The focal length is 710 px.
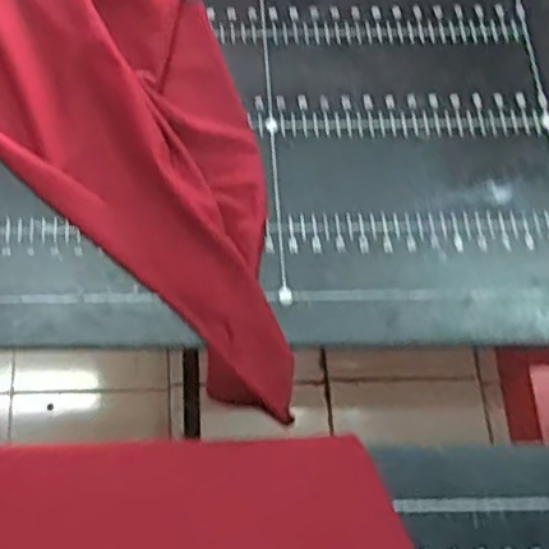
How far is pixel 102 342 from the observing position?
1.875 ft

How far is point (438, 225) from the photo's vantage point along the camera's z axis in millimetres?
643

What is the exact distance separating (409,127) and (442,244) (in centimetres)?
11.4

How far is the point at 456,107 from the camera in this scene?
67.9 centimetres

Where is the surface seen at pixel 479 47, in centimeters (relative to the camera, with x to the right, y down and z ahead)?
(19.2, -21.9, 70.3)

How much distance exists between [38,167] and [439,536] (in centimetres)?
43.0

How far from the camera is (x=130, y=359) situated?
144.6 cm

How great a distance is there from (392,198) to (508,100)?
156mm

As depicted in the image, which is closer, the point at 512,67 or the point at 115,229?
the point at 115,229

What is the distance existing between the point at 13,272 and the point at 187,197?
15.7 centimetres

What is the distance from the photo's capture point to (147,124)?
59.6cm

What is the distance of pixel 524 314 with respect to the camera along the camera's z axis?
2.062 feet

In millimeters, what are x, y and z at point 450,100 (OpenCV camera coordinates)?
(159, -164, 680)

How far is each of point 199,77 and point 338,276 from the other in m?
0.217

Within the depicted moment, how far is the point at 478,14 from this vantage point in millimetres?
715

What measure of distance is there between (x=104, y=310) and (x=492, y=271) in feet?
1.073

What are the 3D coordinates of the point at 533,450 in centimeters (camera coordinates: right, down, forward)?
(19.3, 13.1, 59.9)

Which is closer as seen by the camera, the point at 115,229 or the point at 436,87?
the point at 115,229

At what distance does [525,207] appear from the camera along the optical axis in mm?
664

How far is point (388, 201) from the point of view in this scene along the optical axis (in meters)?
0.640

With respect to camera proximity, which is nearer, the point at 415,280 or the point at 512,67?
the point at 415,280
